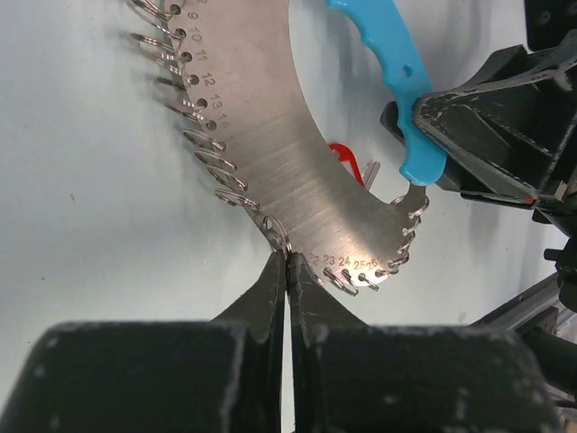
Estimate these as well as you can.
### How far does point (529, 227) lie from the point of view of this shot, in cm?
43.1 cm

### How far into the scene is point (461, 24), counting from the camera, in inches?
10.5 in

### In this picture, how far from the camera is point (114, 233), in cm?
14.6 cm

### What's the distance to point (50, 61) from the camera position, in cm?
12.2 cm

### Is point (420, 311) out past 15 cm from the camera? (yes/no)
yes

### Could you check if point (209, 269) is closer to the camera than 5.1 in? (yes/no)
no

